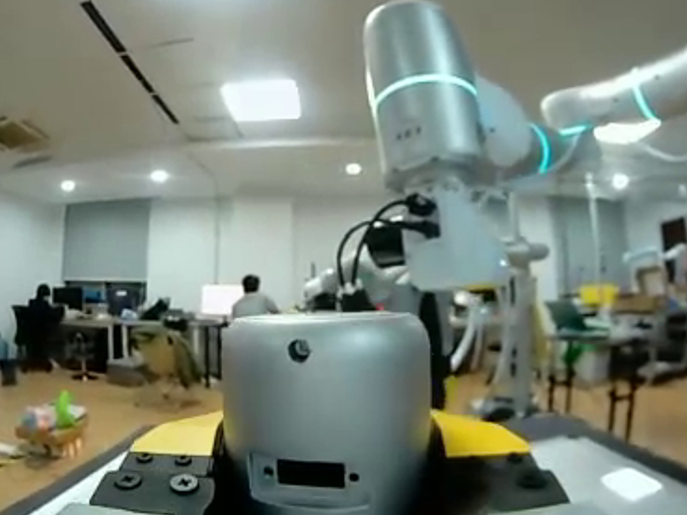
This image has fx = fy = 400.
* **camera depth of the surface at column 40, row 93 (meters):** 2.32
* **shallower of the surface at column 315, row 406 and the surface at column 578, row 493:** surface at column 315, row 406
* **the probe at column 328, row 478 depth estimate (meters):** 0.07
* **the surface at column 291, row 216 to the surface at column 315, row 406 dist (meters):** 4.75
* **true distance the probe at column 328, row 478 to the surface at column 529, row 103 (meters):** 3.66
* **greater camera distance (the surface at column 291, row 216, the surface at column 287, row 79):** surface at column 291, row 216
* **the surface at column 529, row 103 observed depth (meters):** 3.02
